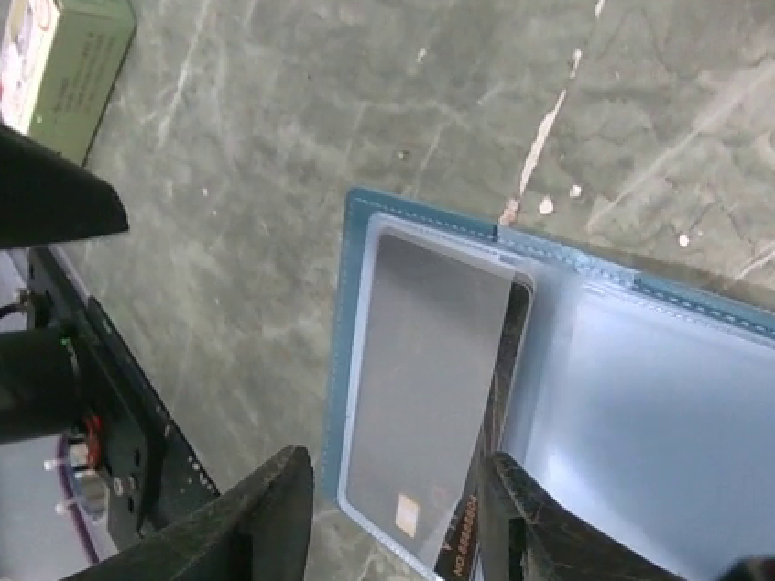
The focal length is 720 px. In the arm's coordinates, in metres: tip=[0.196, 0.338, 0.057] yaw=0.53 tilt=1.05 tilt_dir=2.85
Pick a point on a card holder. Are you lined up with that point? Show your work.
Card holder: pixel (704, 426)
Where the gripper would land if lowered straight down: (522, 427)
Error right in the picture ≈ 0.044 m
Error up in the picture ≈ 0.009 m
Picture right, in the arm's axes = (cos(yaw), sin(yaw)) = (cos(0.53), sin(0.53)) = (0.863, 0.506)
Picture up, in the arm's axes = (-sin(yaw), cos(yaw)) = (-0.506, 0.863)
Move = error right · picture right + error up · picture up = 0.044 · (0.863, 0.506) + 0.009 · (-0.506, 0.863) = (0.033, 0.030) m
New position = tip + move = (0.196, 0.338) + (0.033, 0.030) = (0.229, 0.368) m
Length of the move = √(0.033² + 0.030²) = 0.045 m
Lined up (within 0.02 m)? 0.045 ≥ 0.02, so no
